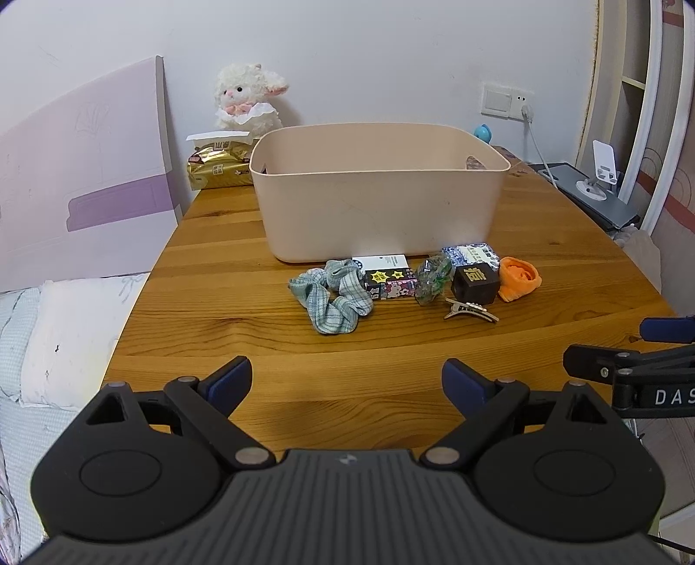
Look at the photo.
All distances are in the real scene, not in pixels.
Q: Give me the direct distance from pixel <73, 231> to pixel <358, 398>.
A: 86.5 cm
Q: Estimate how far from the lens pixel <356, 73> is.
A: 61.1 cm
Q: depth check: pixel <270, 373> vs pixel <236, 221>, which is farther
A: Pixel <236, 221>
